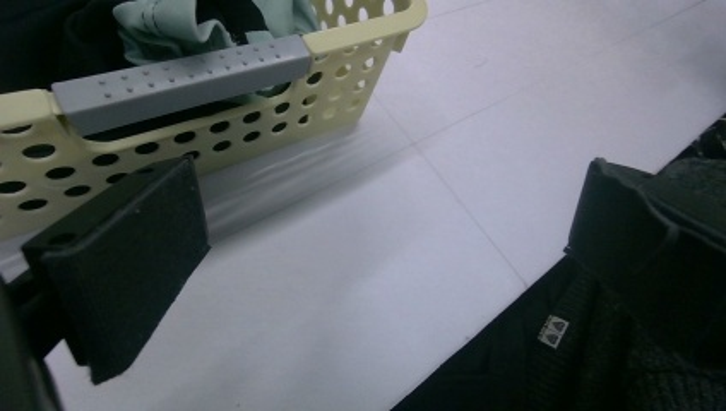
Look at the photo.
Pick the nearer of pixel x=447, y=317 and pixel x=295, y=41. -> Pixel x=295, y=41.
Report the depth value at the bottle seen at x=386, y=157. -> No bottle in this image.
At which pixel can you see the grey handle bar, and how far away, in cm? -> x=185, y=77, 11.5 centimeters
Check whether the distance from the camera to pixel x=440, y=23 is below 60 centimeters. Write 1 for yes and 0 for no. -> 1
